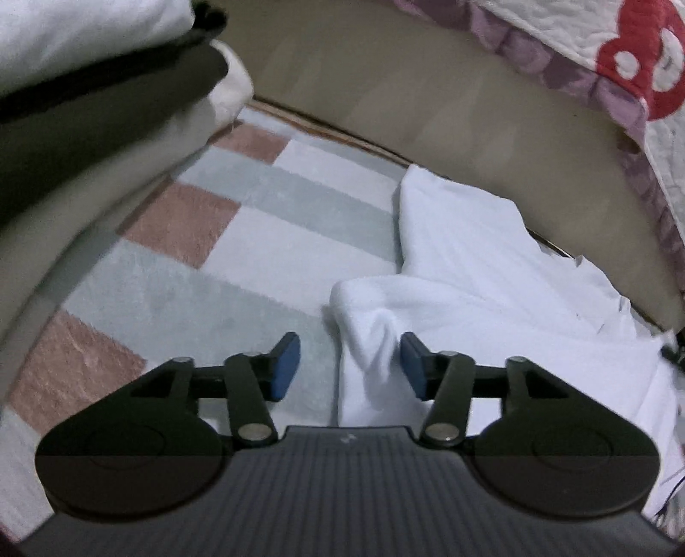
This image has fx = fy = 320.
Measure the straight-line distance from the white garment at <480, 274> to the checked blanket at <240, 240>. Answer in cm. 18.1 centimetres
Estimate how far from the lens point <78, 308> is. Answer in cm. 12.5 centimetres
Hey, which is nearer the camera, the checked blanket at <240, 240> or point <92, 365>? Point <92, 365>
